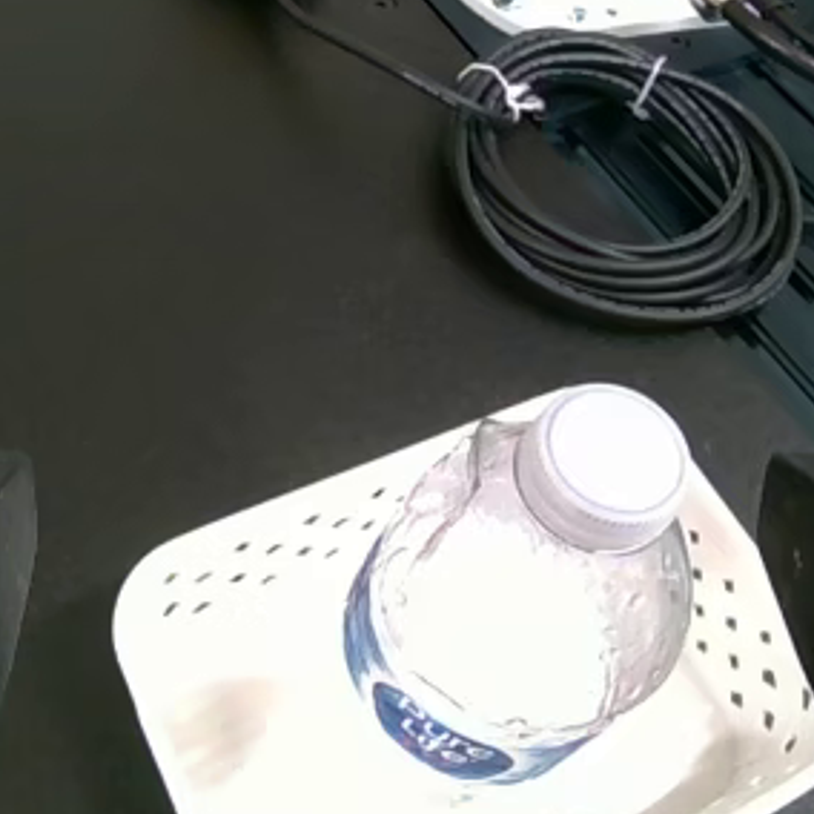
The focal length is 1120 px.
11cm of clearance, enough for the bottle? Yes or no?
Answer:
yes
